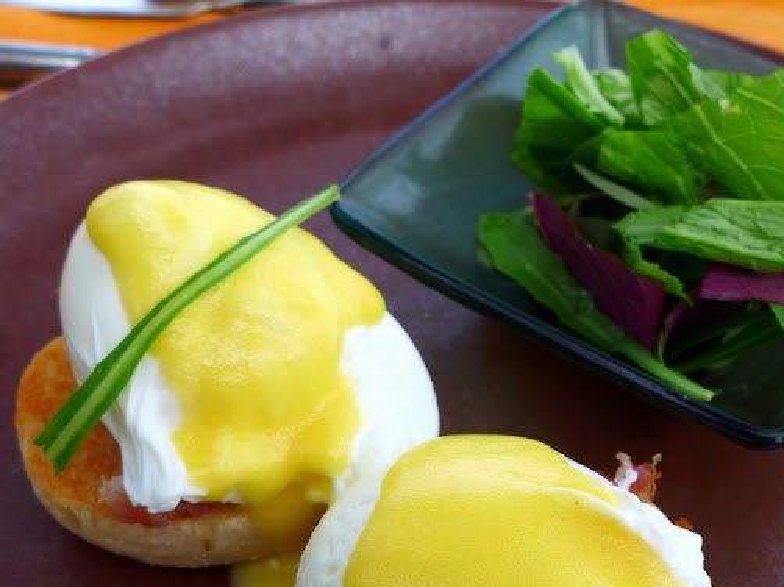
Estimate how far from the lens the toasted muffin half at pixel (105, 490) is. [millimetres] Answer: 335
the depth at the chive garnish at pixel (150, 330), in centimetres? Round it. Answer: 30
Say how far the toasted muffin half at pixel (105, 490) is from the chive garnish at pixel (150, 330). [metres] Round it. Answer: 0.05
